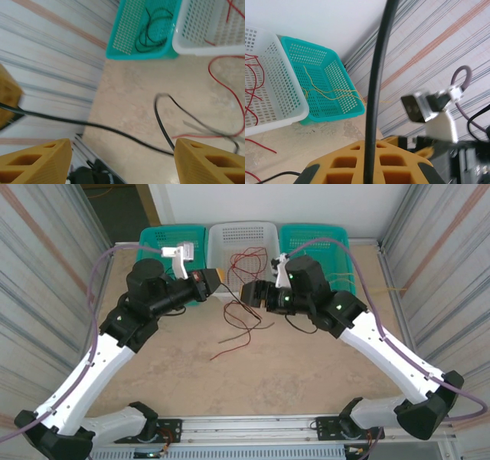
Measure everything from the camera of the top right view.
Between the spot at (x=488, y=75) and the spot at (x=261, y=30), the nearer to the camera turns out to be the spot at (x=261, y=30).
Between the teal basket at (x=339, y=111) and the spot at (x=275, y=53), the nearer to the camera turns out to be the spot at (x=275, y=53).
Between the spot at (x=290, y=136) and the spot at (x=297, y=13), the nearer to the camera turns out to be the spot at (x=290, y=136).
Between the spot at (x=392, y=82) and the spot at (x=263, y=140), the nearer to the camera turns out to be the spot at (x=263, y=140).
